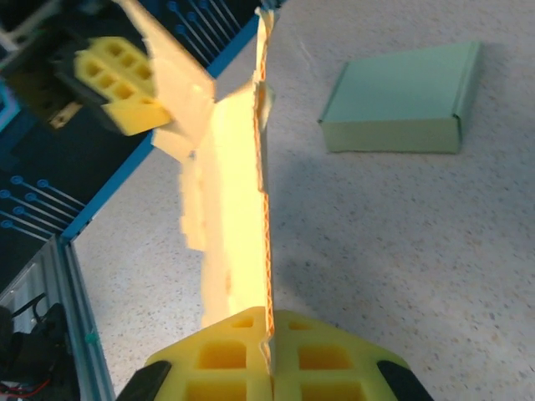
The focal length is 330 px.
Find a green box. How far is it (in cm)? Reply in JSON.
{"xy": [401, 100], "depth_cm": 34.1}
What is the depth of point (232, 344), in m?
0.071
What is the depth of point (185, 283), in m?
0.432
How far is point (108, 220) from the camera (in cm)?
62.4
